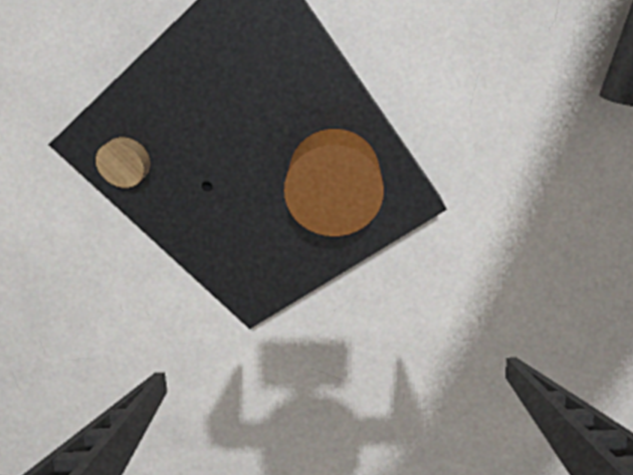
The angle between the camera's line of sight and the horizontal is 60 degrees.
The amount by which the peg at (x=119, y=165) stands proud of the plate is 0.01 m.
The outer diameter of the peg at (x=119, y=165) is 0.02 m.
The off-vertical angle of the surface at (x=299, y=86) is 90 degrees.
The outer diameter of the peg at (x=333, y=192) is 0.05 m.
